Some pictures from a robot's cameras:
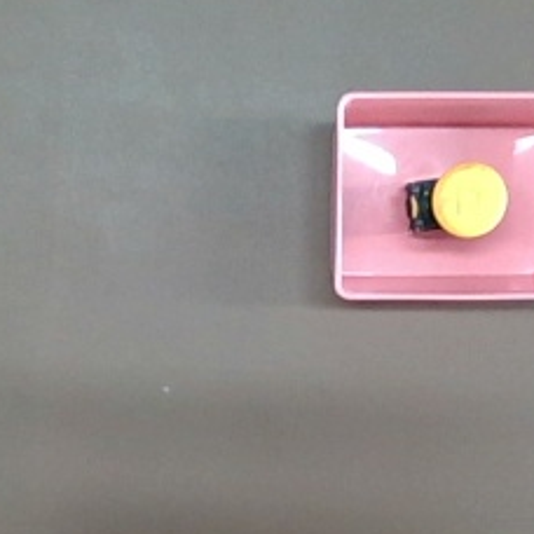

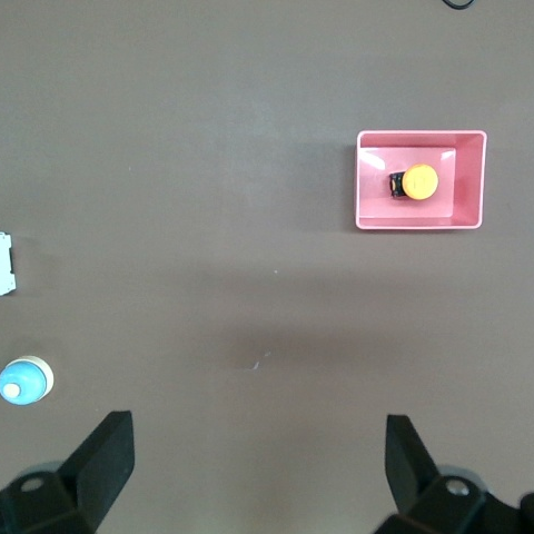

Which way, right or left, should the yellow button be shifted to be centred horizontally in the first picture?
left
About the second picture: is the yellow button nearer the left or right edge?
right
